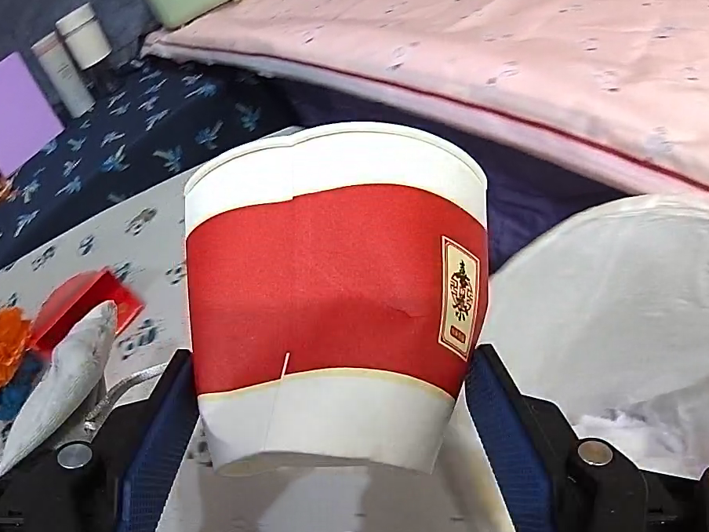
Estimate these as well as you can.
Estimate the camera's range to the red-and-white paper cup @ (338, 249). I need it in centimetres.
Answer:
Depth: 11cm.
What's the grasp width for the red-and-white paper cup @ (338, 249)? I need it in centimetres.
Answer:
Somewhere near 7cm.
